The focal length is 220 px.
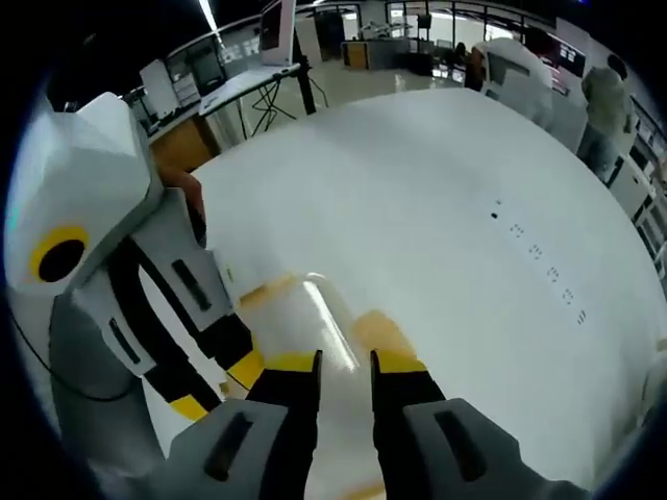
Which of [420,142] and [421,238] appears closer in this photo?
[421,238]

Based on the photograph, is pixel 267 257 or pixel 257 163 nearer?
pixel 267 257

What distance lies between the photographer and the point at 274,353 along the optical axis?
0.674ft

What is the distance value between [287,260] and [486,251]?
0.820ft

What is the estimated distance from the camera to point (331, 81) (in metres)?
3.07

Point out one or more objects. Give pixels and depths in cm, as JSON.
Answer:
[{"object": "container", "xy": [314, 313], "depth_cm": 22.5}, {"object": "round white counter", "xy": [437, 198], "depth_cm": 28.9}]

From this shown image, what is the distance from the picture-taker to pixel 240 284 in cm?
25.4

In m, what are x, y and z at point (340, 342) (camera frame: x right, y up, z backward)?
(-0.001, -0.088, -0.205)

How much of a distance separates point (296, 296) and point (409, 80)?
14.147 feet

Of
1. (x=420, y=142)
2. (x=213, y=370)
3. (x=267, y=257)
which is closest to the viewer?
(x=213, y=370)

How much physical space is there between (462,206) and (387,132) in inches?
9.29

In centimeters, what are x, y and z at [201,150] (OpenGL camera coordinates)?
(-121.6, 89.3, -148.2)

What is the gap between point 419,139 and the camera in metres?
0.38

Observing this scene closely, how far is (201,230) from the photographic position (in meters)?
0.08

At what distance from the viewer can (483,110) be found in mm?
478

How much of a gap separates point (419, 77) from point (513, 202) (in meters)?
4.55

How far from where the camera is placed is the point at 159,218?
6.9 centimetres

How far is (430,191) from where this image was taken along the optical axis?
0.980ft
